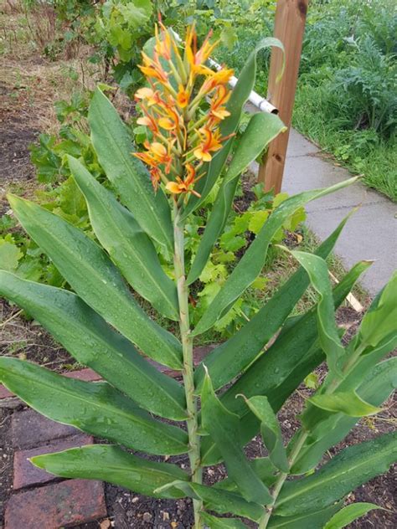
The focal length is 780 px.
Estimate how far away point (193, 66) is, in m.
1.01
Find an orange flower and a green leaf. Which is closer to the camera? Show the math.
Orange flower: pixel (182, 109), depth ≈ 103.5 cm
Green leaf: pixel (279, 368), depth ≈ 121.3 cm
Comparison: 103.5 < 121.3
Answer: orange flower
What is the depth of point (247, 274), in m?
1.15
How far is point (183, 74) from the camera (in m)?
1.03
